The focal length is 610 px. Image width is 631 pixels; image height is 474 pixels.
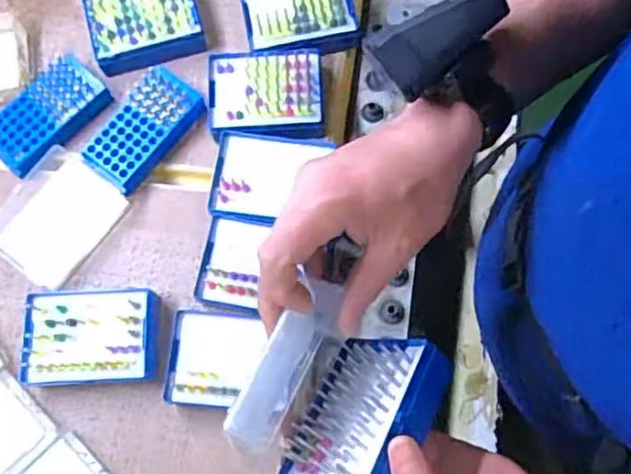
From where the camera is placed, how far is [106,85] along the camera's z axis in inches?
24.26

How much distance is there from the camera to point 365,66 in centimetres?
61.9

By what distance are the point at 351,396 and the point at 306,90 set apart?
31.1 cm

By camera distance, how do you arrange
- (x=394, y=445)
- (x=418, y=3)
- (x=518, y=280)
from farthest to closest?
1. (x=418, y=3)
2. (x=518, y=280)
3. (x=394, y=445)

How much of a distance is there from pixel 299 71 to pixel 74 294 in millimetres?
287

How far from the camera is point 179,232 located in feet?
1.887

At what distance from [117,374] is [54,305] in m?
0.082

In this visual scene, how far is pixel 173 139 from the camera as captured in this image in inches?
22.97

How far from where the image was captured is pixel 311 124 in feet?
1.847

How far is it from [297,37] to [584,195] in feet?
1.195

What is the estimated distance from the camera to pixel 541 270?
1.172ft

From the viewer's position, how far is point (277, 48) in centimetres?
58.9

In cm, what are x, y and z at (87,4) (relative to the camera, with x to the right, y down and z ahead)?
(-21.8, -22.2, 60.9)

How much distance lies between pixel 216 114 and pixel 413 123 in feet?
0.911

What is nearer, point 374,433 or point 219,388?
point 374,433

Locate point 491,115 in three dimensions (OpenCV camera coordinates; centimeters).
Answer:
(10.1, -7.0, 35.1)

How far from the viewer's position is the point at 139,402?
53.0cm

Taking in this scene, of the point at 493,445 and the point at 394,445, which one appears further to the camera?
the point at 493,445

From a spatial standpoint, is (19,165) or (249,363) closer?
(249,363)

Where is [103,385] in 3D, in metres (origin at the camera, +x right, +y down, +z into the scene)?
(-0.182, 0.128, 0.527)

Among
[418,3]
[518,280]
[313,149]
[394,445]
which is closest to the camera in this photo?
[394,445]

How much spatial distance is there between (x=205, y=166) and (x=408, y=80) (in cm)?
31.0

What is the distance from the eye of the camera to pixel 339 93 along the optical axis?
609 millimetres
